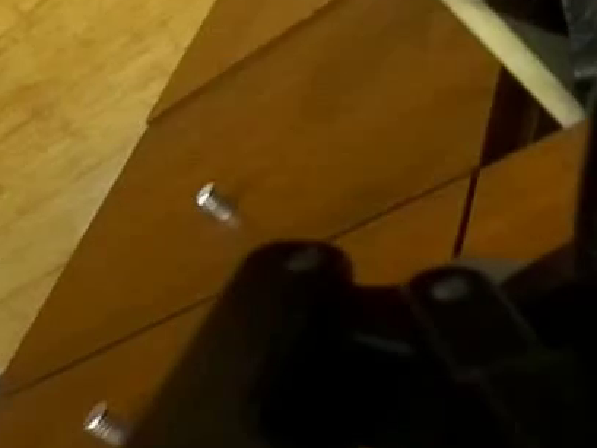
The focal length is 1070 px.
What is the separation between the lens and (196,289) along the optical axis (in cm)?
50.9

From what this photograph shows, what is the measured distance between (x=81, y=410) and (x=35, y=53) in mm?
1391

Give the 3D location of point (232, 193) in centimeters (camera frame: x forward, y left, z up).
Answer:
(55.5, 3.2, 1.6)

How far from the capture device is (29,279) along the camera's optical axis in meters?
2.357

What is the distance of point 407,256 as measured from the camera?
381 millimetres

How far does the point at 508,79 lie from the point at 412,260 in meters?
0.089

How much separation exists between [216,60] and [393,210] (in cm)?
34.0

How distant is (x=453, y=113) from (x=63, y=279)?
1.052 ft

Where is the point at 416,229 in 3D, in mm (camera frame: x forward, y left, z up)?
(389, -43, -2)

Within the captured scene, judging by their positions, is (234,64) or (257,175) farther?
(234,64)

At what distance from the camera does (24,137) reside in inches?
78.92

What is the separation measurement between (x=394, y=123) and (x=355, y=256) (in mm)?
76

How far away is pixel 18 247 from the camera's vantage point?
89.61 inches

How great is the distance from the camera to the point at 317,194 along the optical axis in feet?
1.551

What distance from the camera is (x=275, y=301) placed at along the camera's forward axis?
124 millimetres

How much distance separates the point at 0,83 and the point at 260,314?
6.134 feet

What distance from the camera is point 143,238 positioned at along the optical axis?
1.989 feet

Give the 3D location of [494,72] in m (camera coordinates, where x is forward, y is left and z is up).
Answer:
(0.420, -0.078, 0.061)

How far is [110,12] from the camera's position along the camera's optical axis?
1.703 metres

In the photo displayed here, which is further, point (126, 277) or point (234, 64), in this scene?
point (234, 64)
